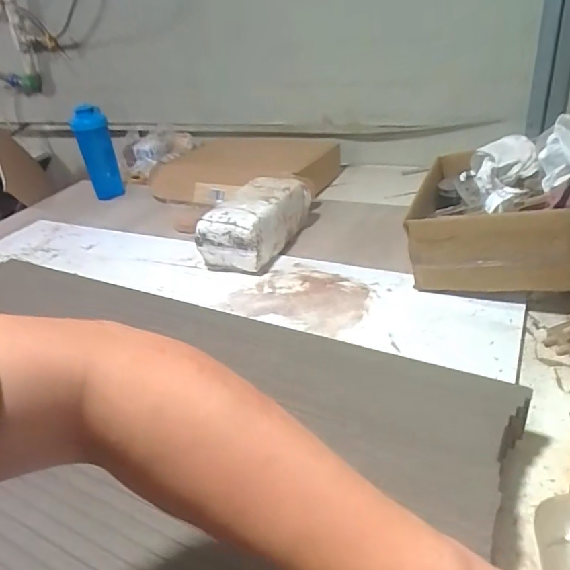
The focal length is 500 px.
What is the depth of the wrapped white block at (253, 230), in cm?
93.7
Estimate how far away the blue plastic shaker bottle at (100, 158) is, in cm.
130.3
